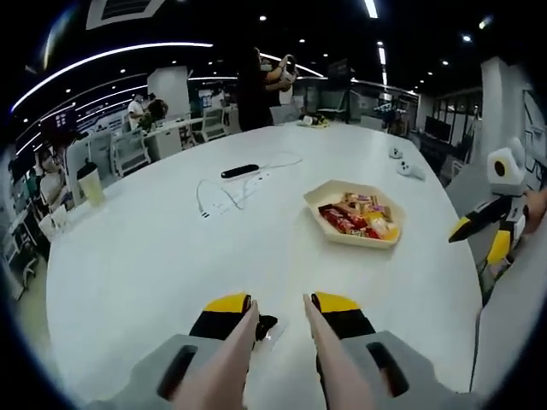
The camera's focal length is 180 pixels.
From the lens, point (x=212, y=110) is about 2.464 m away.
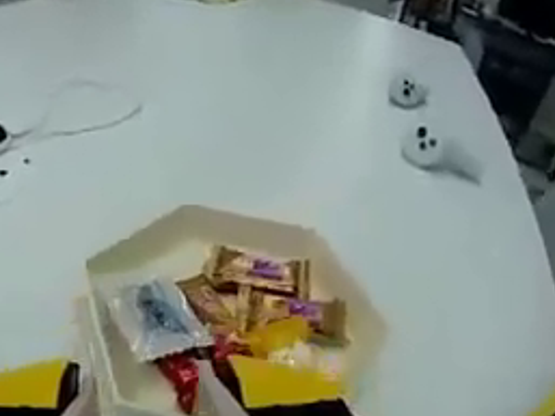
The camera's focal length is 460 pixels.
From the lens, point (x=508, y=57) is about 2.585 m away.
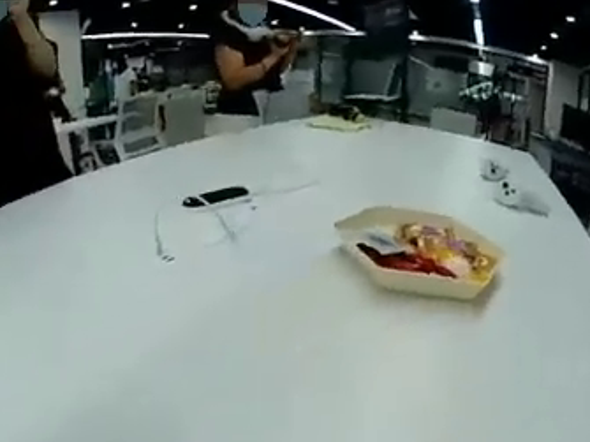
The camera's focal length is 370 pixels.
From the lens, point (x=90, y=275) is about 0.388 m away.
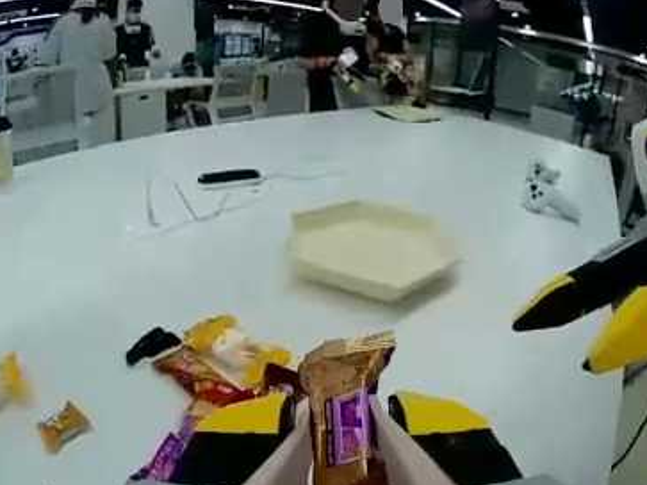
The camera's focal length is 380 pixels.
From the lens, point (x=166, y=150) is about 0.866 m away.
